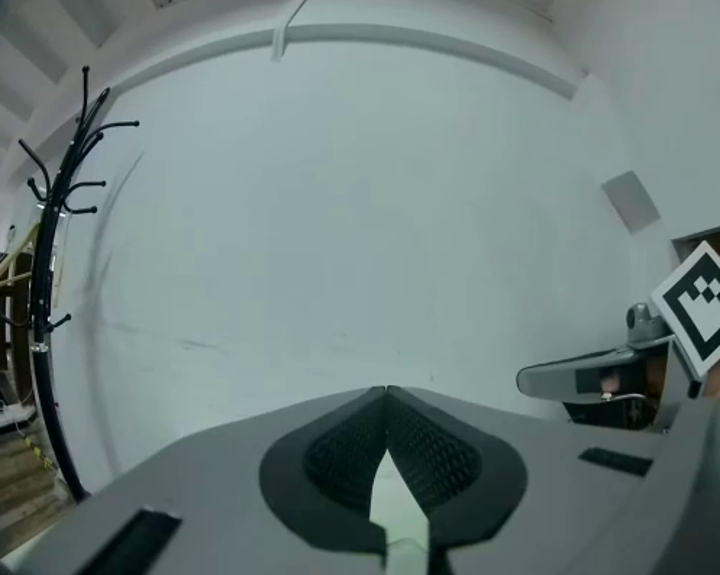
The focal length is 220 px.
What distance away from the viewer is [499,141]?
506 mm

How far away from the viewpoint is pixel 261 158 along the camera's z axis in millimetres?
514

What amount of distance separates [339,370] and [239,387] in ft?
0.806

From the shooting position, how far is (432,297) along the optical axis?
477 millimetres

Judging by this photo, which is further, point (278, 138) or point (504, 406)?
point (278, 138)

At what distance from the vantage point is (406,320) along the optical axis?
0.474 m

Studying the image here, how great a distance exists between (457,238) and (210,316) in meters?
0.624

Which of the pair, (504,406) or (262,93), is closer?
(504,406)

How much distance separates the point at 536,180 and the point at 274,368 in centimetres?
88.4

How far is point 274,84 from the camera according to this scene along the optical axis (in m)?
0.538

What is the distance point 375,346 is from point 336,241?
25.2cm

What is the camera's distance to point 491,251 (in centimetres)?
48.2

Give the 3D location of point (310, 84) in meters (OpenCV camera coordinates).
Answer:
(-0.172, -0.636, 0.533)

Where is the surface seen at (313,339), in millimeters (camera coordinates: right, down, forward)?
(-102, 114, 475)

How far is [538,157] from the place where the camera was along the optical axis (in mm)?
502

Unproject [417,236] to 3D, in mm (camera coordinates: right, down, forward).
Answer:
(134, -118, 488)

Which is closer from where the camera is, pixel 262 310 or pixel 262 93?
pixel 262 310

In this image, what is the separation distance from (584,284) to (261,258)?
910mm

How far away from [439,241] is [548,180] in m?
0.457

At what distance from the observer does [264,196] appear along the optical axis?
19.84 inches

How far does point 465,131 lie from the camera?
20.05 inches
